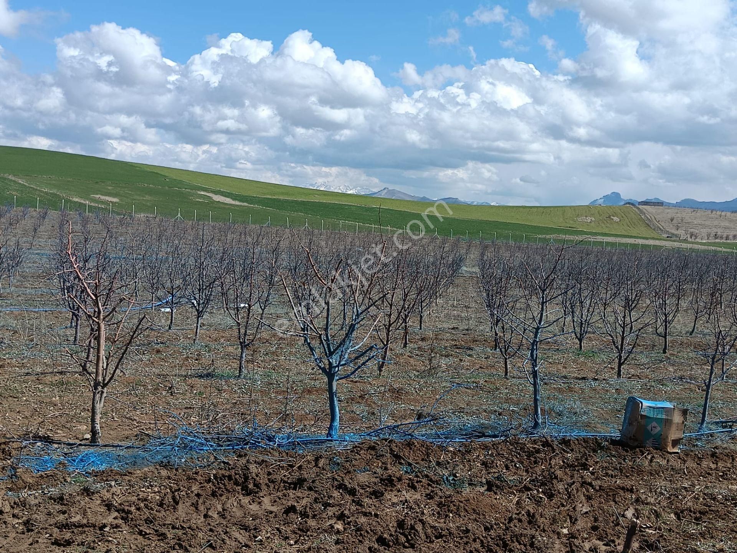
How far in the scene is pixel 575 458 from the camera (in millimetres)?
5551

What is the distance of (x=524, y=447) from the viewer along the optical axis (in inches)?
222

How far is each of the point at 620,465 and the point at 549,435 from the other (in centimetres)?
80

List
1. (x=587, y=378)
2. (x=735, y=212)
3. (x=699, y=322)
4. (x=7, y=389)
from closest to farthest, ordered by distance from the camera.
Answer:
(x=7, y=389) → (x=587, y=378) → (x=699, y=322) → (x=735, y=212)

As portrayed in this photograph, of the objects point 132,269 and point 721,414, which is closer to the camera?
point 721,414

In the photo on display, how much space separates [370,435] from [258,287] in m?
5.30

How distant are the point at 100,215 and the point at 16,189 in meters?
13.3

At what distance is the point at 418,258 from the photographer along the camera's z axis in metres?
20.4

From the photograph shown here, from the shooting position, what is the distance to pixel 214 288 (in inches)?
569

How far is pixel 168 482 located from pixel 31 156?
75.2 meters

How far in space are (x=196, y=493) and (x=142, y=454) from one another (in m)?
0.98

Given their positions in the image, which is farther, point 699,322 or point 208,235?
point 208,235

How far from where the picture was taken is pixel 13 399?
23.8 feet

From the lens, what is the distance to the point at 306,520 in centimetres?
421

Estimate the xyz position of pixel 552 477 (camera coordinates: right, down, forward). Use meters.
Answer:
(1.66, 1.82, 5.09)

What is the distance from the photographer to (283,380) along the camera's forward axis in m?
9.25

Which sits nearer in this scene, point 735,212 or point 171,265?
point 171,265

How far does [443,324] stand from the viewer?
15.4 m

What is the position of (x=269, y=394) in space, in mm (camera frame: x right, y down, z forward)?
(-1473, 1752, 8367)

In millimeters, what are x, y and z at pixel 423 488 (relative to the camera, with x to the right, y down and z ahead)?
(476, 1817, 4836)

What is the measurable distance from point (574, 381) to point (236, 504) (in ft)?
24.0

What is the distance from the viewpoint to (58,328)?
11.6 m

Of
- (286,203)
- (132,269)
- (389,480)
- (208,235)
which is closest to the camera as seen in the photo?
(389,480)
